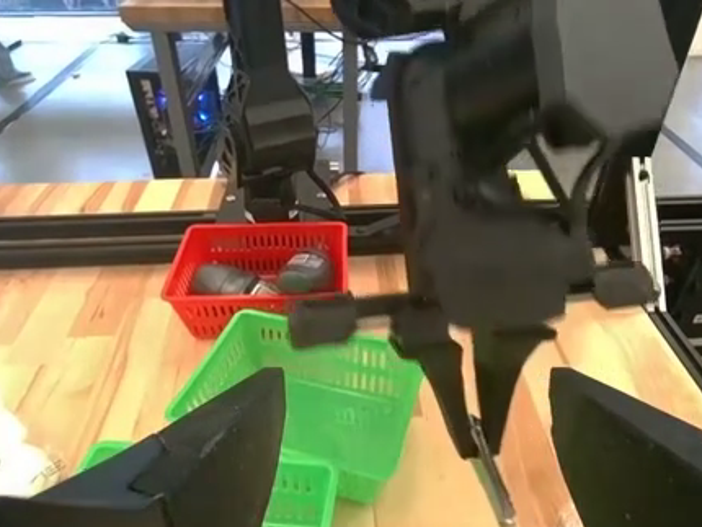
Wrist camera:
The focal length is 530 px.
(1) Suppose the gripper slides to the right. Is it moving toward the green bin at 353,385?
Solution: No
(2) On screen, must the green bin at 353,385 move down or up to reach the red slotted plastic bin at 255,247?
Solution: Up
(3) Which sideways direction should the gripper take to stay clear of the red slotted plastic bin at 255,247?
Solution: Right
